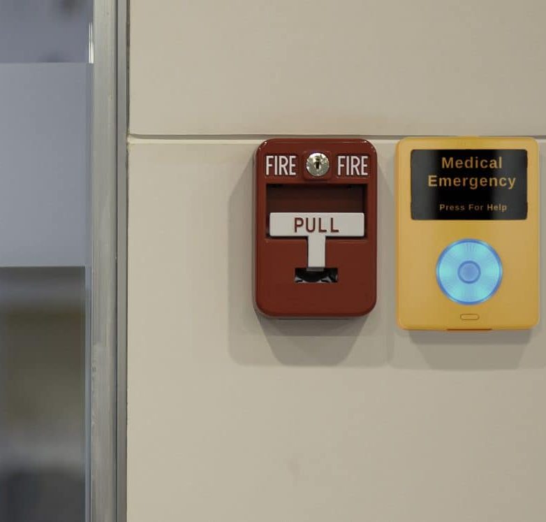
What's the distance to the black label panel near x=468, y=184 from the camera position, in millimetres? Roughly 743 millimetres.
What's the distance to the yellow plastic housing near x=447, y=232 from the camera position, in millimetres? Roughly 742 millimetres.
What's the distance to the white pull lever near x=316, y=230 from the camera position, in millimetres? Roughly 723 millimetres.
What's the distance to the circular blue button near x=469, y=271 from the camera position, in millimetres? Roughly 744 millimetres.
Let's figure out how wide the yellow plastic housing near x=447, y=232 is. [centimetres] Roughly 9.8 centimetres.
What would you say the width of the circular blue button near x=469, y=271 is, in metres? Roughly 0.046 metres.
